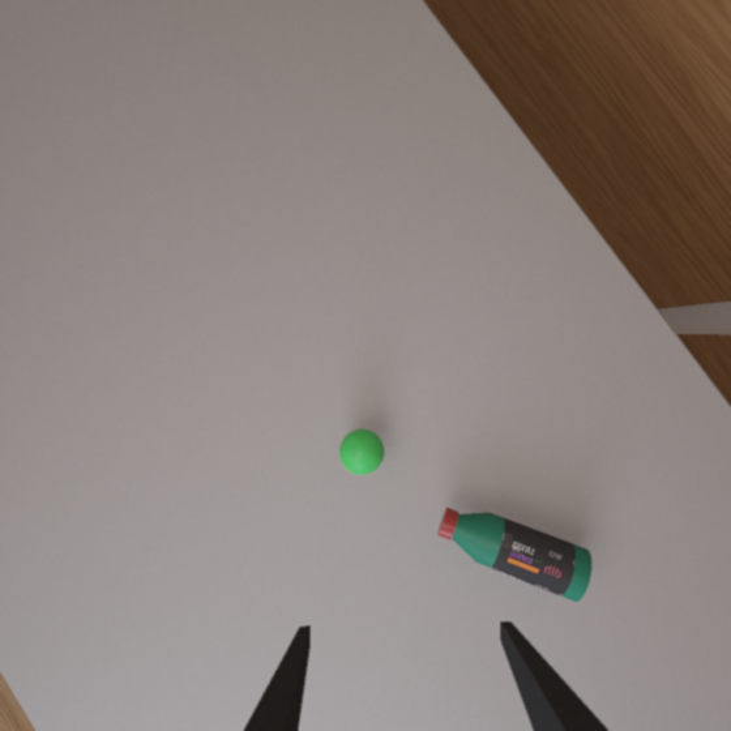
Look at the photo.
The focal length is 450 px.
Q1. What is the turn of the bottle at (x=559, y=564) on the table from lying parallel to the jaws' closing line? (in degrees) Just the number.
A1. 19

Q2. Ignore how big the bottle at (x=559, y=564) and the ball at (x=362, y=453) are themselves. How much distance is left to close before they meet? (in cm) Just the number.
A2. 8.1

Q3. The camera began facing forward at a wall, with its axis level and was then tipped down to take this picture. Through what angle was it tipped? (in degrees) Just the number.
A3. 77

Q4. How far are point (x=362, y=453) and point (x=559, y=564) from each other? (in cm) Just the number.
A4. 21.2

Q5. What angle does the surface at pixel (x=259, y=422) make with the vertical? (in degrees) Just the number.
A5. 90

